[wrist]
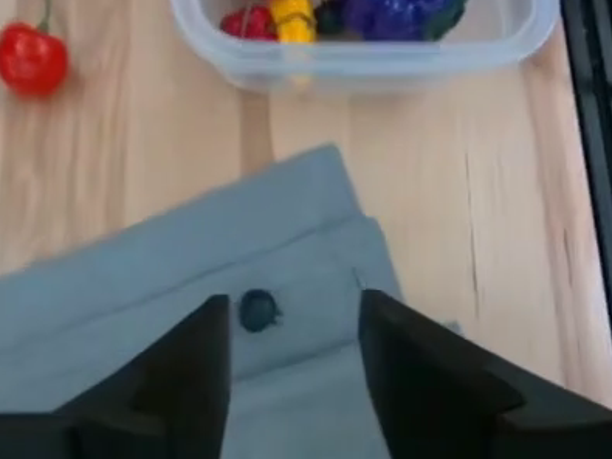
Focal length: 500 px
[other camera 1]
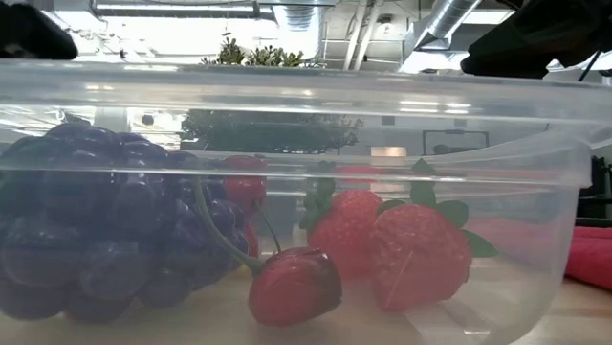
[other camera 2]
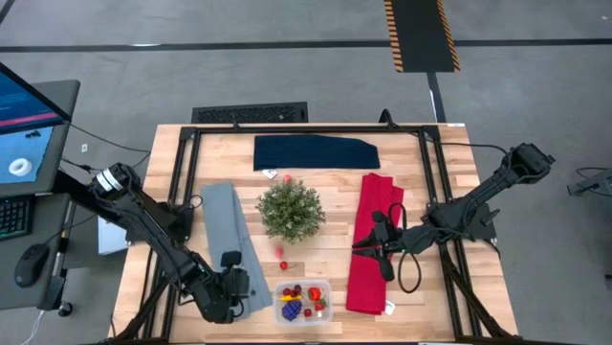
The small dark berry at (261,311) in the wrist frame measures 1.4 cm across.
